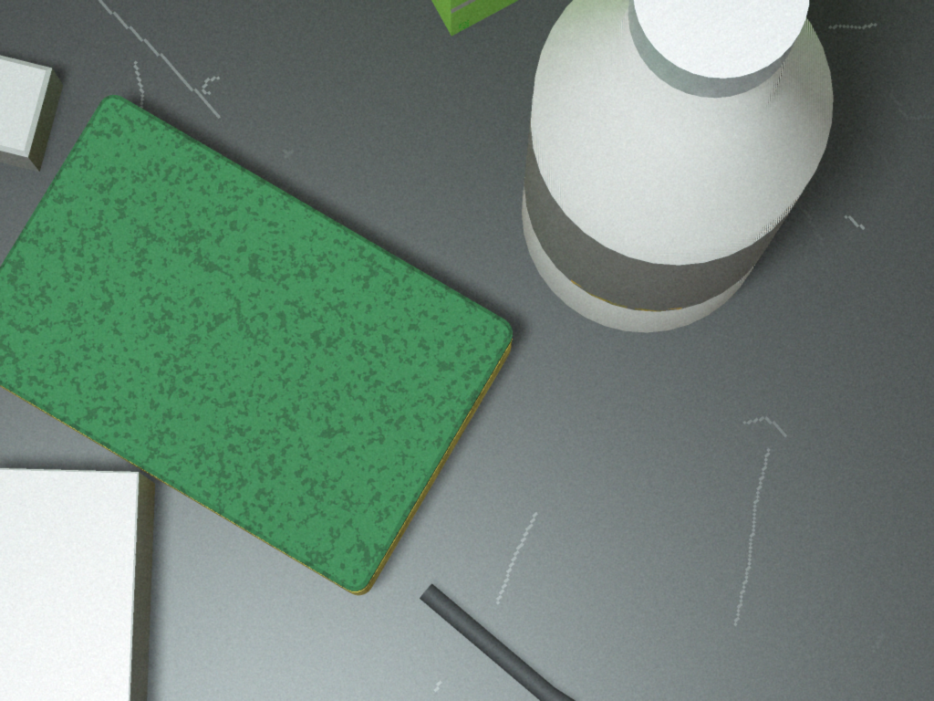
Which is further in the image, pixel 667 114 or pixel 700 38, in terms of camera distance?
pixel 667 114

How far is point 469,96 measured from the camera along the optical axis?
752mm

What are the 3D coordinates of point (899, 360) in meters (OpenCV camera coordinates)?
(0.105, 0.003, 0.744)

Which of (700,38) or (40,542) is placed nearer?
(700,38)

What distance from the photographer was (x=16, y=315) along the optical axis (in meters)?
0.714

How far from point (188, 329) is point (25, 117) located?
2.61 inches

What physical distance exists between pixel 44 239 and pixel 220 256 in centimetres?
4.1

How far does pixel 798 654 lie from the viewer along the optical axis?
736 mm

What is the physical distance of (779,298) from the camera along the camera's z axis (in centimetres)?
74.6

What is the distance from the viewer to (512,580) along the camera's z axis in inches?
29.05

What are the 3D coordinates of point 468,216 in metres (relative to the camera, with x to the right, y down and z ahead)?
(0.000, -0.033, 0.748)

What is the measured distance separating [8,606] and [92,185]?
10.0 centimetres

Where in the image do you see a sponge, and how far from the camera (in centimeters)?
(241, 344), 71.3 centimeters

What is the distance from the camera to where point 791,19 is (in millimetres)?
518

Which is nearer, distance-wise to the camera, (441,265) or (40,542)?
(40,542)

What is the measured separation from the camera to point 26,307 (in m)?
0.714

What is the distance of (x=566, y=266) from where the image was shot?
691 millimetres

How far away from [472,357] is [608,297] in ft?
0.124
